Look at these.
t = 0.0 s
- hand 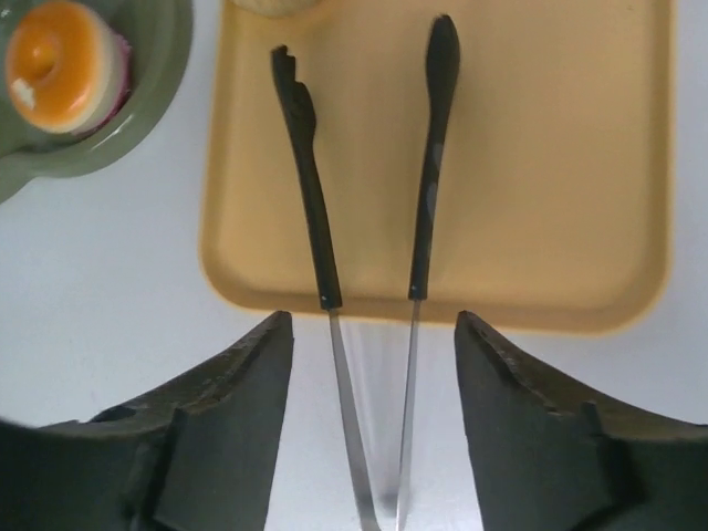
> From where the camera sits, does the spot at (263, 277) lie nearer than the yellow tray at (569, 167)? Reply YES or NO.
NO
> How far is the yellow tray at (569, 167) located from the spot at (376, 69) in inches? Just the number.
4.3
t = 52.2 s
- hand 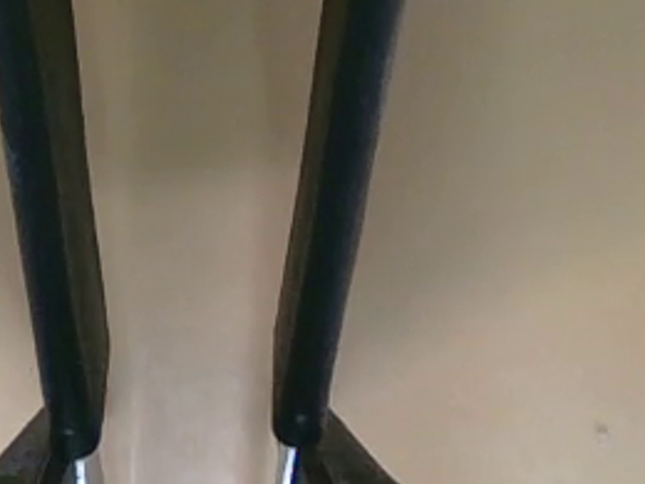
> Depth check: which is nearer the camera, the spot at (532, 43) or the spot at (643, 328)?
spot at (532, 43)
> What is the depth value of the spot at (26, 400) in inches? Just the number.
5.8
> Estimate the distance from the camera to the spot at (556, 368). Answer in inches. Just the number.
6.0
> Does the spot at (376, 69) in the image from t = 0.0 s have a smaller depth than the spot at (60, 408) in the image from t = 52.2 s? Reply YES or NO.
NO
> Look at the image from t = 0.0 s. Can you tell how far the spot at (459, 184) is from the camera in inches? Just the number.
9.0
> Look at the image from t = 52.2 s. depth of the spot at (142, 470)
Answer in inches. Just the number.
6.1
